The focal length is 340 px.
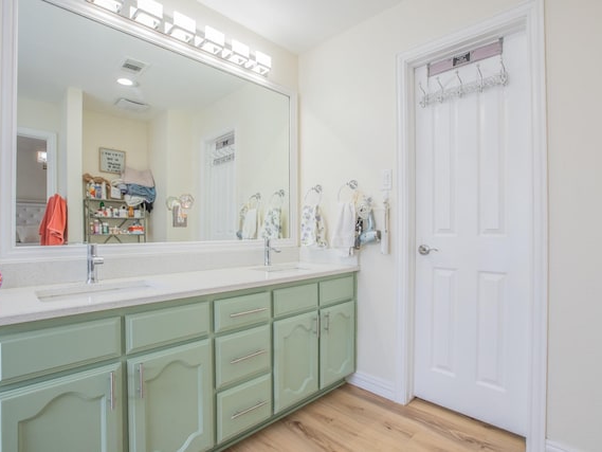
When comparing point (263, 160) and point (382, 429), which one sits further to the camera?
point (263, 160)

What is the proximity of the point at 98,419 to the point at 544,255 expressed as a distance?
6.17 ft

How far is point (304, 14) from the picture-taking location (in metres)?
2.11

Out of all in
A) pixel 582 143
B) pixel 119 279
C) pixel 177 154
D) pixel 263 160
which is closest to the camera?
pixel 582 143

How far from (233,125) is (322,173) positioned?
2.25 feet

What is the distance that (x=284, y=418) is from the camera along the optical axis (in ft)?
6.04

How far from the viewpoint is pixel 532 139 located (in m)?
1.51

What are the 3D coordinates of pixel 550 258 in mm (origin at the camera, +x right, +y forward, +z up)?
(1104, 1467, -145)

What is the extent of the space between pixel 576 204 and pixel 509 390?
96cm

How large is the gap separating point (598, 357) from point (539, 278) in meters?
0.36

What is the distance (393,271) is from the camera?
2033 millimetres

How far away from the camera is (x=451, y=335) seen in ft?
6.18

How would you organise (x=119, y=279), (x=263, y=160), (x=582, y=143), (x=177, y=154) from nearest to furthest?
(x=582, y=143)
(x=119, y=279)
(x=177, y=154)
(x=263, y=160)

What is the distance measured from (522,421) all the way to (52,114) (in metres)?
2.64

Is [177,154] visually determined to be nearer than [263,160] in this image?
Yes

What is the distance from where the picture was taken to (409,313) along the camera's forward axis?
1995 mm

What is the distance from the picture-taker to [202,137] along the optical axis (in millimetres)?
2077

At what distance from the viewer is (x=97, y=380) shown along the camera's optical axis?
1.16 meters

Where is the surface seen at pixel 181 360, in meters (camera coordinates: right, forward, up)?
(-0.48, 1.36, -0.54)

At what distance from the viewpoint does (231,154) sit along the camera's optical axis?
7.24 feet

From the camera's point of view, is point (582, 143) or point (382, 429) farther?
point (382, 429)

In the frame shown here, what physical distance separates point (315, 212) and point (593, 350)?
160cm

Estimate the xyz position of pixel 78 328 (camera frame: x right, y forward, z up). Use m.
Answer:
(-0.74, 1.13, -0.34)
